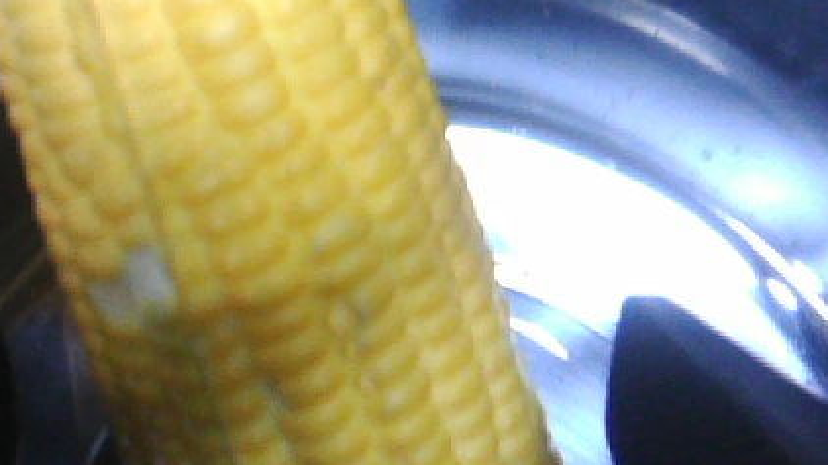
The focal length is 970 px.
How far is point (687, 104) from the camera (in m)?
0.171
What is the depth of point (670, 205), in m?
0.184
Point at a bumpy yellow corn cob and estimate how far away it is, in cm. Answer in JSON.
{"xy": [265, 238], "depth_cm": 9.5}
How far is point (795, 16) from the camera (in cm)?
15.4
